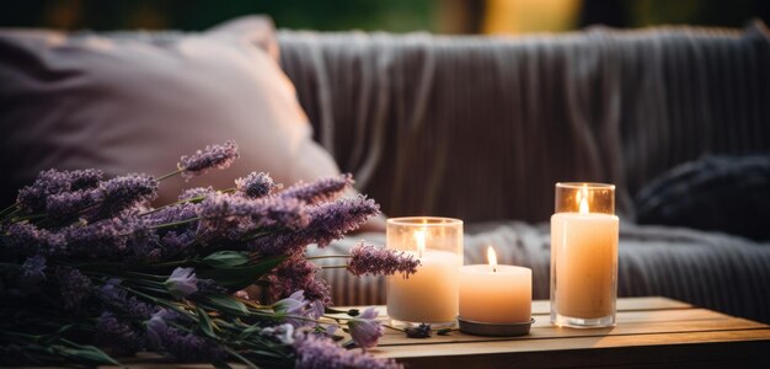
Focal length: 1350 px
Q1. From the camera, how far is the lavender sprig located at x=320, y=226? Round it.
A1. 1.2 m.

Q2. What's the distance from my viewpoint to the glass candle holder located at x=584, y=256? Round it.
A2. 1.4 m.

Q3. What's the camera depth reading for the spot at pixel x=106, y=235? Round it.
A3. 1.2 m.

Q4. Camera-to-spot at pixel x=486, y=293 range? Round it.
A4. 1.4 m.

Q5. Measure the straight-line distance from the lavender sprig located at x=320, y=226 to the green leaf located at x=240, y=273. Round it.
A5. 0.1 m.

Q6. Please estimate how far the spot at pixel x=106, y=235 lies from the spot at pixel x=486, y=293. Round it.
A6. 0.4 m.

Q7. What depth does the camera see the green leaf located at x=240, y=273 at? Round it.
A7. 1.3 m.

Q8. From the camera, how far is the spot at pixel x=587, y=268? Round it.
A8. 1.4 m.

